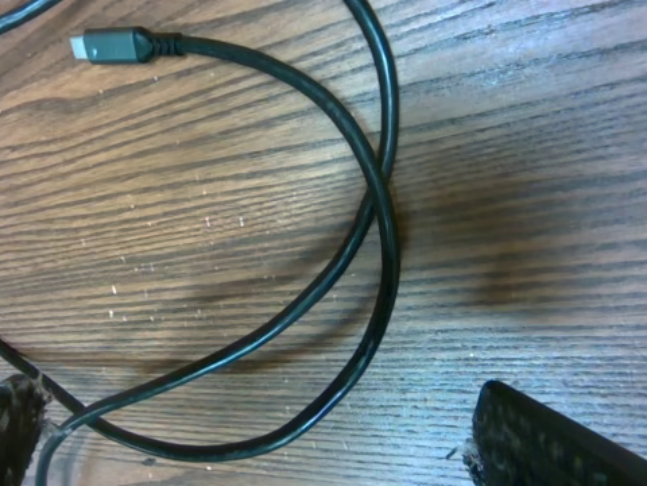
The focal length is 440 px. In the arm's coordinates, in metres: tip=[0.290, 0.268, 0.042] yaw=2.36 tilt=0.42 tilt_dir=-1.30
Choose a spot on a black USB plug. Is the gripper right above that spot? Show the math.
Black USB plug: pixel (104, 46)
Where the gripper would land: (322, 316)
Gap right in the picture ≈ -0.075 m
Gap up in the picture ≈ 0.086 m
Picture right, in the arm's axes = (cos(yaw), sin(yaw)) = (cos(2.36), sin(2.36)) = (-0.710, 0.704)
Picture up, in the arm's axes = (-sin(yaw), cos(yaw)) = (-0.704, -0.710)
Move = gap right × picture right + gap up × picture up = -0.075 × (-0.710, 0.704) + 0.086 × (-0.704, -0.710) = (-0.007, -0.114) m
New position = tip + move = (0.290, 0.268) + (-0.007, -0.114) = (0.283, 0.154) m
Length of the move = √((-0.007)² + (-0.114)²) = 0.114 m
Lined up (within 0.02 m)? 0.114 ≥ 0.02, so no
